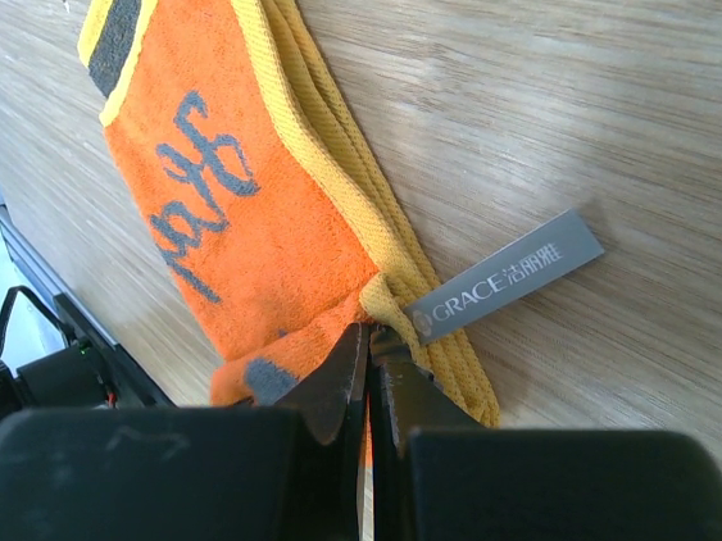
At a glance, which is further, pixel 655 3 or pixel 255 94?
pixel 255 94

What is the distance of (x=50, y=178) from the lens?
405 millimetres

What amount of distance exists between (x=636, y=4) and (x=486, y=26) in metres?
0.030

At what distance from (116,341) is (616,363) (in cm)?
43.5

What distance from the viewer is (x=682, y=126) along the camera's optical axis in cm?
8.7

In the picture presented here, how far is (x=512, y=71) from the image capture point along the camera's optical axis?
0.106 meters

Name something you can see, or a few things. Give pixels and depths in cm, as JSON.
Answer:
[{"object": "grey label", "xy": [504, 277], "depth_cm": 11.4}]

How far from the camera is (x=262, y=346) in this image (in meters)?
0.209

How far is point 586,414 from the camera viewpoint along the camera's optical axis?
0.404ft

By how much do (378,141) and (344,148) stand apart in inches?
0.41

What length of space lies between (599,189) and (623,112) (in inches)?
0.62

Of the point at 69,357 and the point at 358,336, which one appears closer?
the point at 358,336

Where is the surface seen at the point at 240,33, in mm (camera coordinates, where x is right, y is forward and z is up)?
(-36, 153, 71)

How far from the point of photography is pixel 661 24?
3.33 inches

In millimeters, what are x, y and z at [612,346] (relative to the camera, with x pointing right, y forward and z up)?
(57, 112, -17)

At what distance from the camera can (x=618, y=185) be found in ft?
0.324

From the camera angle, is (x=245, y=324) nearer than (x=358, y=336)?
No

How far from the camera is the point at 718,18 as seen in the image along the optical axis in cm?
7.9
